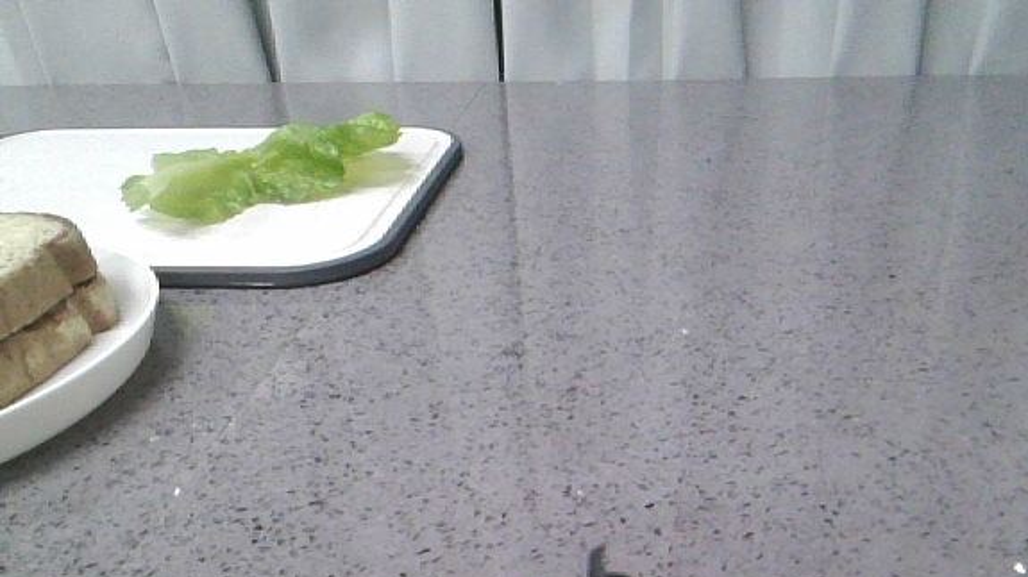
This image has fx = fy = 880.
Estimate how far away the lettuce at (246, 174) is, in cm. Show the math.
Real size ~ 14.2 cm
Edges: (125, 202), (395, 140)
Size in pixels = sqrt((395 - 125)**2 + (202 - 140)**2) = 277 px
Distance from the camera = focal length * real size / size in pixels = 880 * 14.2 / 277 = 45.1 cm
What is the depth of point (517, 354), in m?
0.32
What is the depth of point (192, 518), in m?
0.24
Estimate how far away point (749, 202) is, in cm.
45.8
